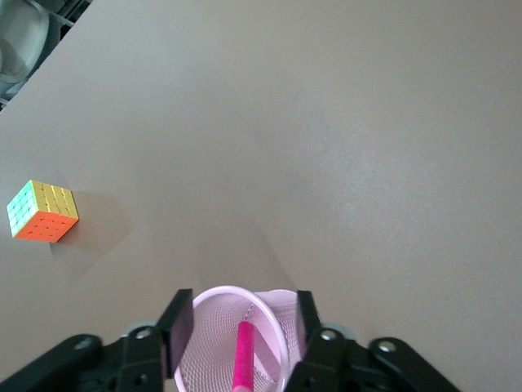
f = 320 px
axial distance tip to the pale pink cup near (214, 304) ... 0.075 metres
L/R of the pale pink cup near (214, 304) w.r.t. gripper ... left
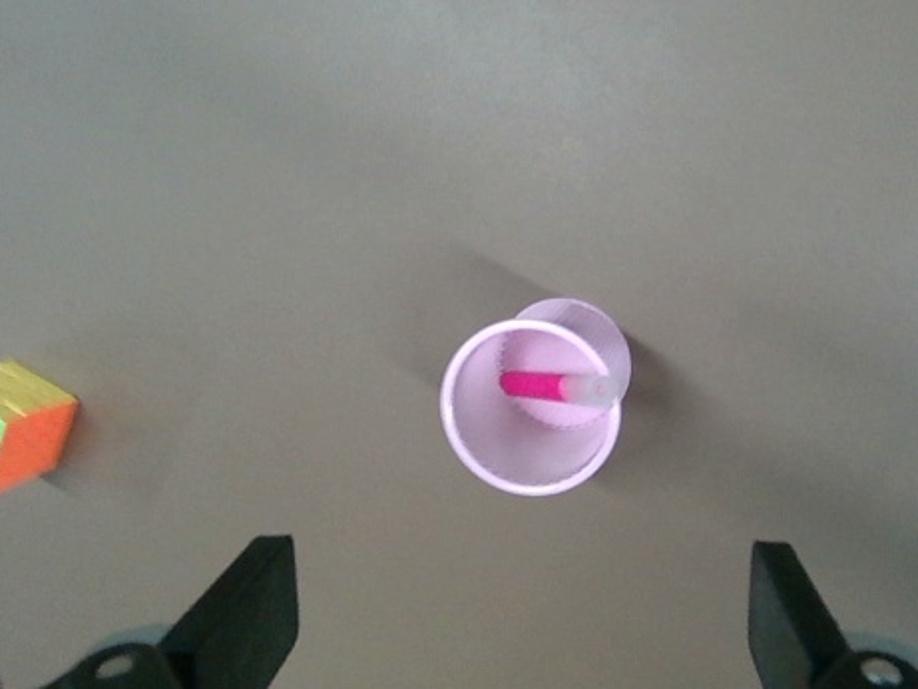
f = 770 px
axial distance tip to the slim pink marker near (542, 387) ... 0.244 metres
